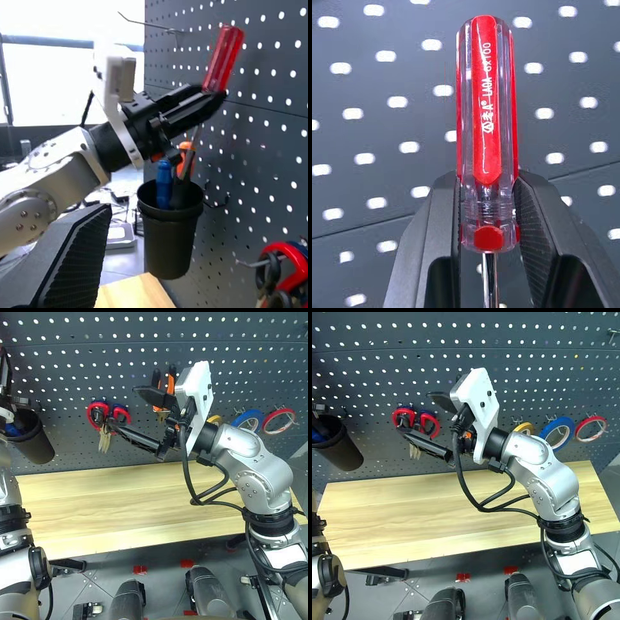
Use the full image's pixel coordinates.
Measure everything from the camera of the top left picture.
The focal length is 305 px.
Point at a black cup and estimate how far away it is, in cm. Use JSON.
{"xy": [169, 232], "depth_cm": 34.2}
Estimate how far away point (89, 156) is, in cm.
26.0
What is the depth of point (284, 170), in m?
0.27
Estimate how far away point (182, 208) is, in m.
0.36
